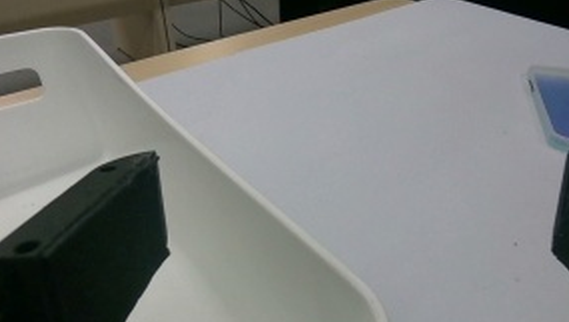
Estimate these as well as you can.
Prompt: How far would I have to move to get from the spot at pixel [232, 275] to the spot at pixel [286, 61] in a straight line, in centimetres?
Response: That's roughly 31.1 centimetres.

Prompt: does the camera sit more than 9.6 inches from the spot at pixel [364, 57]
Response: yes

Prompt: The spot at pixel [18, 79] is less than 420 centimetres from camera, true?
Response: yes

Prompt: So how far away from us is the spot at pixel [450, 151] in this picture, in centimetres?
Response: 33.0 centimetres, roughly.

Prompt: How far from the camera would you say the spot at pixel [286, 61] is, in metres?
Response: The camera is 0.466 metres from the spot at pixel [286, 61].

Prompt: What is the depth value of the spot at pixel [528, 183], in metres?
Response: It's 0.298 metres away.

